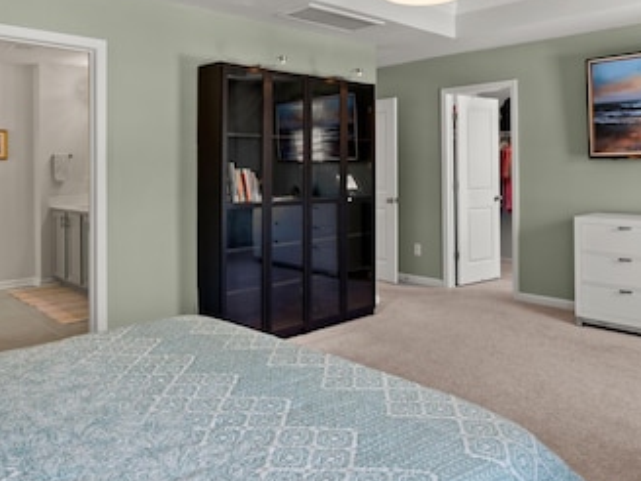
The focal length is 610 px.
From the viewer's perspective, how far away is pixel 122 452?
1516mm

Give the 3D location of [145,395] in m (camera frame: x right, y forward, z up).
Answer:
(-0.52, 1.86, -0.45)

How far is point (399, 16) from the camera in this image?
461 cm

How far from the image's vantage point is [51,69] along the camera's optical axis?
626cm

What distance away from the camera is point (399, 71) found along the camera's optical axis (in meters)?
6.43

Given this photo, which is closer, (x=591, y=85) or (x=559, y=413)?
(x=559, y=413)

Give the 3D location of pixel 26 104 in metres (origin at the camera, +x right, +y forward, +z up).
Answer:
(-3.13, 6.28, 1.45)

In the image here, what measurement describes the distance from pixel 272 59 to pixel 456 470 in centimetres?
377

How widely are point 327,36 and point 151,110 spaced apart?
1.78m

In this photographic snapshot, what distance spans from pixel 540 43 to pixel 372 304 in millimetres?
2720

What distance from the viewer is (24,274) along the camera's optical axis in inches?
251

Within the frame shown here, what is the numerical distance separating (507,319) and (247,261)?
2191 millimetres

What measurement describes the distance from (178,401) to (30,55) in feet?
17.2

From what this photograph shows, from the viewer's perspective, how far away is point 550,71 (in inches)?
205

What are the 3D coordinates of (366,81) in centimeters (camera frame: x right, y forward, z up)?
(41, 537, 145)

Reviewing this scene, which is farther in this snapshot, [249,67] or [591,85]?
[591,85]

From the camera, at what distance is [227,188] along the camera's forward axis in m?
4.02

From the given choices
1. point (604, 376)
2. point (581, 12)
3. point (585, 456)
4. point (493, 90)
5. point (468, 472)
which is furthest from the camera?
point (493, 90)

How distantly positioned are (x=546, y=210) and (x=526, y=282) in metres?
0.68

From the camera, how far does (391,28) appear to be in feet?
15.6

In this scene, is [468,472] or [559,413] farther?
[559,413]

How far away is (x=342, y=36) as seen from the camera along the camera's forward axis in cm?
499

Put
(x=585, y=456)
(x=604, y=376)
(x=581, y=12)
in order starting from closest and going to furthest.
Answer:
(x=585, y=456), (x=604, y=376), (x=581, y=12)
